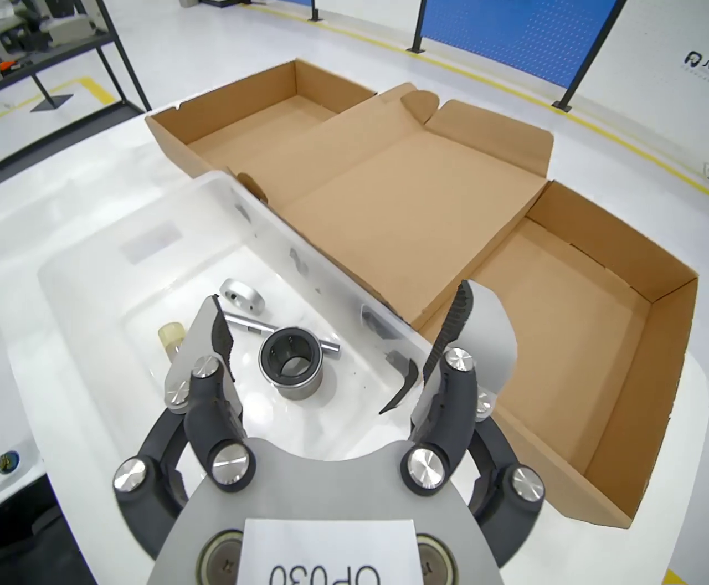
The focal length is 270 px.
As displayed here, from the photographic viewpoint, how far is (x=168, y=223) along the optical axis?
0.933 feet

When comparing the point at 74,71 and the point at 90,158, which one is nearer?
the point at 90,158

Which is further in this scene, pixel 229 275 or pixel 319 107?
pixel 319 107

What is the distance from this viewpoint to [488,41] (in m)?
2.164

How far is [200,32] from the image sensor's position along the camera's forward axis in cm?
259.8

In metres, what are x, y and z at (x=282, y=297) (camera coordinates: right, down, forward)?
(-0.065, 0.013, 0.314)

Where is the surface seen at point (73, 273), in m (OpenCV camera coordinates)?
(-0.247, -0.013, 0.247)

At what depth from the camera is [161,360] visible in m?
0.278

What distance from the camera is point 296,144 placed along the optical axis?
362 millimetres

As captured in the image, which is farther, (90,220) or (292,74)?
(292,74)

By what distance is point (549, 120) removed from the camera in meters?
1.874

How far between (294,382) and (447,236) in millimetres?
220

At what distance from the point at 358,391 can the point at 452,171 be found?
31.4cm

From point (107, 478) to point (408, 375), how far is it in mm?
275

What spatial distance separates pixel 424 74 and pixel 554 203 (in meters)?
2.559

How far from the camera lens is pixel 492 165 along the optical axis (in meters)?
0.365

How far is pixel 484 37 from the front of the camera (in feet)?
7.082
